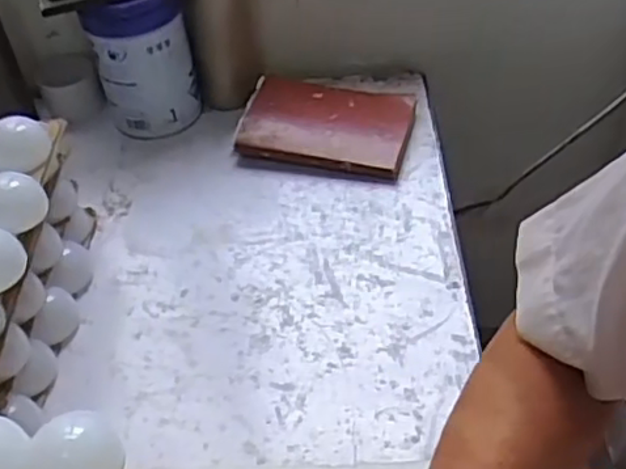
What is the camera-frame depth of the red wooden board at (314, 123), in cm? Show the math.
Edge pixels: (240, 117), (409, 141)
Actual span parallel to the image plane ≈ 22.0 cm
Apparent span = √((409 − 240)² + (141 − 117)²) = 171 px
Focal length ≈ 760 px
Depth = focal length × actual span / apparent span = 760 × 22.0 / 171 = 97.8 cm
